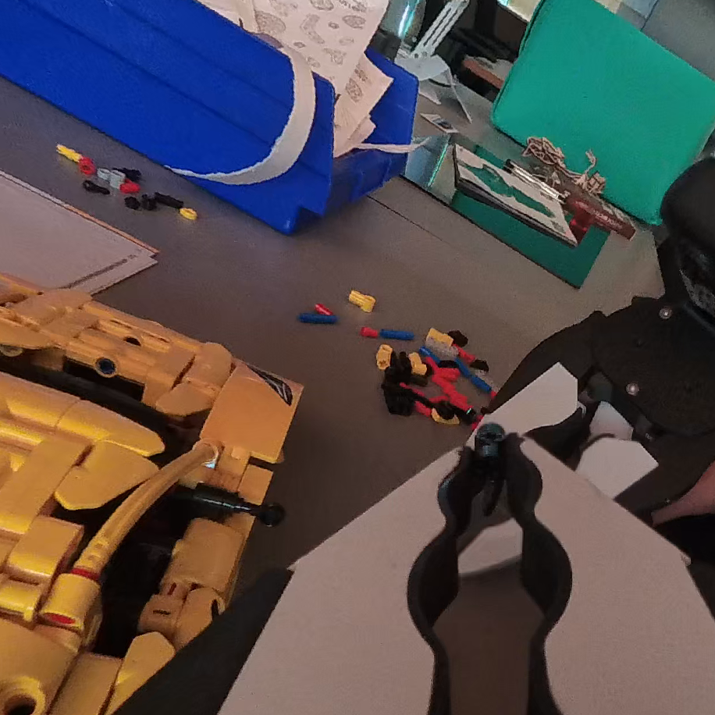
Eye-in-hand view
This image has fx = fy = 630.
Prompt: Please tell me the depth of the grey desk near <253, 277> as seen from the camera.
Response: 0.417 meters.

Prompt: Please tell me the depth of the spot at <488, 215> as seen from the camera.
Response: 0.782 meters.

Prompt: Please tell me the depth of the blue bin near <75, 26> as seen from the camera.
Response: 0.480 meters.

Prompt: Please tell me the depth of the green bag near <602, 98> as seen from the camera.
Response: 1.246 meters.

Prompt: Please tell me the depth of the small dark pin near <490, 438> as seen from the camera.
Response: 0.133 meters.

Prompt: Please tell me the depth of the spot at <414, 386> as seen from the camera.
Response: 0.381 meters.

